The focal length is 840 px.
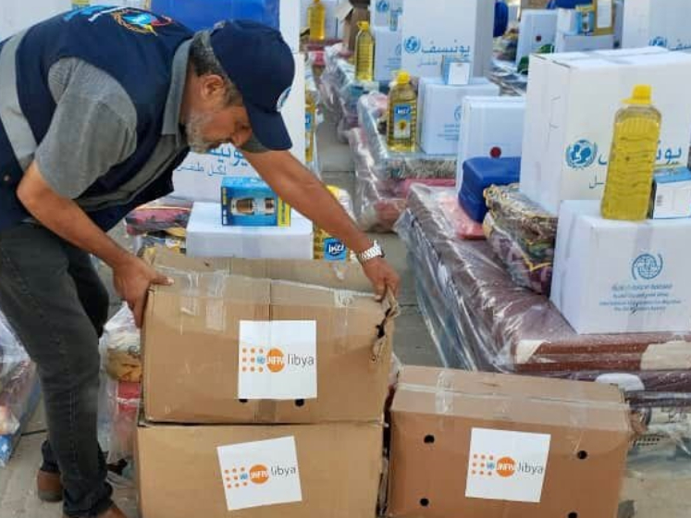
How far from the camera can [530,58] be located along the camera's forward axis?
2340 millimetres

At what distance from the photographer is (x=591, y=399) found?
1.83 meters

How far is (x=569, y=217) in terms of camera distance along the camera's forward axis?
2.05 metres

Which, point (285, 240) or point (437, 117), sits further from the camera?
point (437, 117)

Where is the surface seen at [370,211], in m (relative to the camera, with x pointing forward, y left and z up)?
(3.80, -0.11, 0.21)

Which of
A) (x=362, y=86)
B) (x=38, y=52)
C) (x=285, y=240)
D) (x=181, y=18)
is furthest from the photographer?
(x=362, y=86)

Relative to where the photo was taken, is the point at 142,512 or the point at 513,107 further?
the point at 513,107

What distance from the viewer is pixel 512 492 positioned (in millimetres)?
1774

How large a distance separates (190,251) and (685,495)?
1347mm

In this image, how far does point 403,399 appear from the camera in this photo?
5.91 ft

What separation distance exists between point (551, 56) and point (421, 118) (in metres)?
1.55

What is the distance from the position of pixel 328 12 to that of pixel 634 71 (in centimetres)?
574

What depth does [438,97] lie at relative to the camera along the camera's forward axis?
3.64 meters

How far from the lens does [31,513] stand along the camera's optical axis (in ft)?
6.37

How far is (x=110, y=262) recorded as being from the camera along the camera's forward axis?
152 cm

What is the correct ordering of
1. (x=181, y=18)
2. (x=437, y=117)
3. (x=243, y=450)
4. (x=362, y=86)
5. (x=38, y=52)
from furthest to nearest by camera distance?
(x=362, y=86), (x=437, y=117), (x=181, y=18), (x=243, y=450), (x=38, y=52)

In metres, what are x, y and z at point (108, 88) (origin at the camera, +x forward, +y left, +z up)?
(1.32, 0.38, 0.27)

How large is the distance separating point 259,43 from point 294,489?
2.96 ft

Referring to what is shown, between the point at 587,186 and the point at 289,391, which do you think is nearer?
the point at 289,391

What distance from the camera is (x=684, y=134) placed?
7.31ft

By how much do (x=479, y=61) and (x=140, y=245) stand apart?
2.75 m

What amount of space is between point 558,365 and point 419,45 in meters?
2.61

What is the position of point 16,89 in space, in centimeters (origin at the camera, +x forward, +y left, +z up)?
(143, 57, 29)
